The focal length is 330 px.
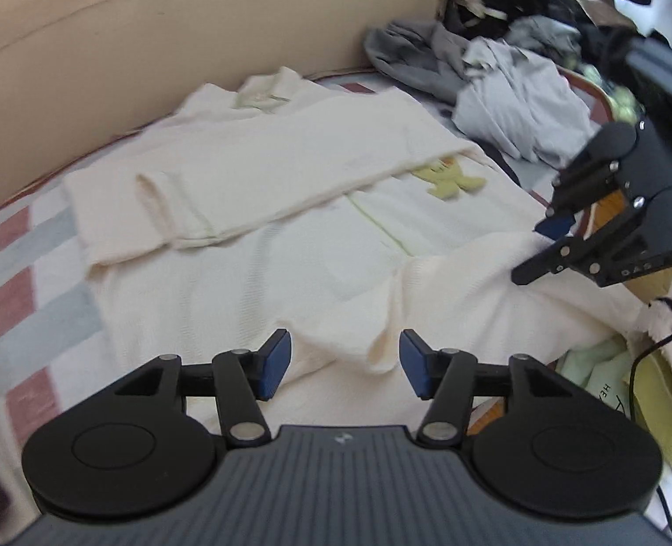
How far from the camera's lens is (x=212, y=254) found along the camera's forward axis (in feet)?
0.85

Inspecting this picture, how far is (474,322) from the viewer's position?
198mm

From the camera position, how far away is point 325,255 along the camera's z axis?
0.27 m

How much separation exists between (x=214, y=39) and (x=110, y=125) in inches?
8.31

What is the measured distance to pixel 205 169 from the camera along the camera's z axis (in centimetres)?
32.4

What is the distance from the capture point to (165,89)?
402 millimetres

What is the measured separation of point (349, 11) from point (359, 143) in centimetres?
39.6

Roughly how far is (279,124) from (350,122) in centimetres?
9.6

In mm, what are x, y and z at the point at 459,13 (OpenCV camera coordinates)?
(356, -754, 675)

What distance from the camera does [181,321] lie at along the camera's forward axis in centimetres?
21.9

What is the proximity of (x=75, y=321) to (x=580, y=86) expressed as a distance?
1.02 m

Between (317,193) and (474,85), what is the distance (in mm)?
382

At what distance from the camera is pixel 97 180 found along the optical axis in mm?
306

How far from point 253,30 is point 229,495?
60.5 cm

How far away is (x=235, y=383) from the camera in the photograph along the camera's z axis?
8.5 centimetres

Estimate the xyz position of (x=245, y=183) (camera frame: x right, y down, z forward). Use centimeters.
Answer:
(-9.2, -9.0, 31.6)

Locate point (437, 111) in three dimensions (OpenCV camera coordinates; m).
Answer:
(0.180, -0.289, 0.514)

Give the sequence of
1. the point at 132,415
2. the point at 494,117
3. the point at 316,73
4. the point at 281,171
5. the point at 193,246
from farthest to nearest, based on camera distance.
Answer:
the point at 316,73 > the point at 494,117 > the point at 281,171 > the point at 193,246 > the point at 132,415

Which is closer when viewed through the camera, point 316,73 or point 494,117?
point 494,117

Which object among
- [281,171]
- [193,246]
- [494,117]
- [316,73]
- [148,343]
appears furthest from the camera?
[316,73]

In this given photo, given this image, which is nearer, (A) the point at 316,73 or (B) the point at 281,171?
(B) the point at 281,171

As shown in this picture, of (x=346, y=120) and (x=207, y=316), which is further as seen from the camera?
(x=346, y=120)

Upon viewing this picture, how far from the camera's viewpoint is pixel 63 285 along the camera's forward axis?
0.22m
